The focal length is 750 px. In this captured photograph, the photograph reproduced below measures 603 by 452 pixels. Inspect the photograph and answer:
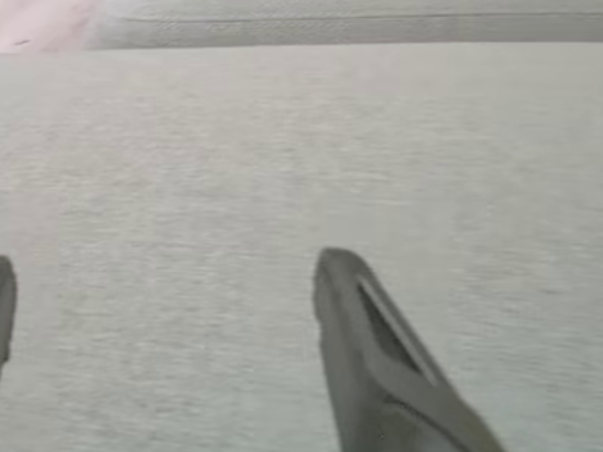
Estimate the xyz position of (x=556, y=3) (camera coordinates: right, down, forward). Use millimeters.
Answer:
(173, -153, 557)

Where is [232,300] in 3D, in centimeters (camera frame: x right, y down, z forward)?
(-2.0, 2.2, 22.4)

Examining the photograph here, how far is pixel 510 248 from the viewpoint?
0.809ft

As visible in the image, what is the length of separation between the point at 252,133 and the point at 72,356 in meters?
0.135

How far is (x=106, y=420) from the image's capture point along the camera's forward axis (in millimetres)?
188

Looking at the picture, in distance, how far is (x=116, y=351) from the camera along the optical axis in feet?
0.677

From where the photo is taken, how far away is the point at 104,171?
0.925 feet

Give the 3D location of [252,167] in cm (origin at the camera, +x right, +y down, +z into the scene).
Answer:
(-1.8, -2.2, 28.3)

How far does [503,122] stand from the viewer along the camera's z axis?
0.317 m

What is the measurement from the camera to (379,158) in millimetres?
290

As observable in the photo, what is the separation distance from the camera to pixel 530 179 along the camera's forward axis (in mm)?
280

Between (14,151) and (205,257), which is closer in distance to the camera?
(205,257)

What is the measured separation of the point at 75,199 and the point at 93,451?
11.1cm

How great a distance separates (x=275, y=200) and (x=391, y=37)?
0.343 metres

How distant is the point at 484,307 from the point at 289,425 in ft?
0.228

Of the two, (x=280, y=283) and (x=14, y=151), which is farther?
(x=14, y=151)

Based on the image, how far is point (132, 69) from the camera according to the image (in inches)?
14.95

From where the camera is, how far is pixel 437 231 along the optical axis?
252 mm

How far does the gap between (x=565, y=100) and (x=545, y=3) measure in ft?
0.812

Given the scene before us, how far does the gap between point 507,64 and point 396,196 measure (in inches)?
5.69
